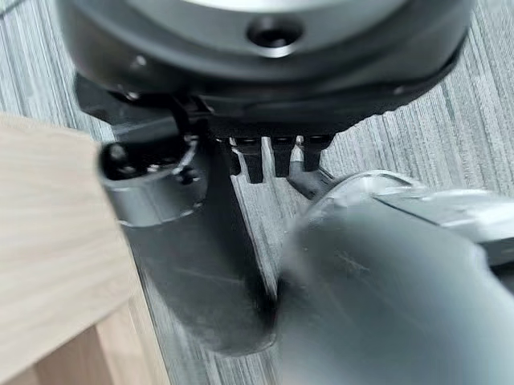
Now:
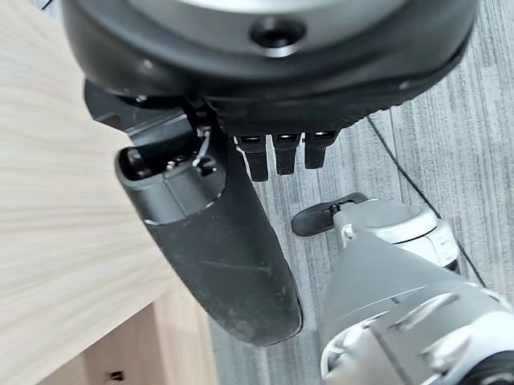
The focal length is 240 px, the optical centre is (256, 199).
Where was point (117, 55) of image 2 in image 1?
on the gripper
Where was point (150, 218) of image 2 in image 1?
on the gripper
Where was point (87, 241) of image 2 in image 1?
out of view
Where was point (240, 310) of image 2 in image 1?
on the gripper
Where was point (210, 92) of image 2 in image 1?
on the gripper
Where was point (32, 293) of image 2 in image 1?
out of view
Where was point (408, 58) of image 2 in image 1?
on the gripper
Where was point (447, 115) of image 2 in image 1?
hidden
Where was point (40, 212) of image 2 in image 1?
out of view
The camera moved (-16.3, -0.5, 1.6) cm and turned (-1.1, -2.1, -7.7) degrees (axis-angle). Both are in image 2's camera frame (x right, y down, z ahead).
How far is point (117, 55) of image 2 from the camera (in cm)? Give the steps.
Same point in image 1: it moves with the camera, so can't triangulate
Depth ≈ 4.1 cm
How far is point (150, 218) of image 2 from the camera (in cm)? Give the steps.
Same point in image 1: it moves with the camera, so can't triangulate
Depth ≈ 6.4 cm
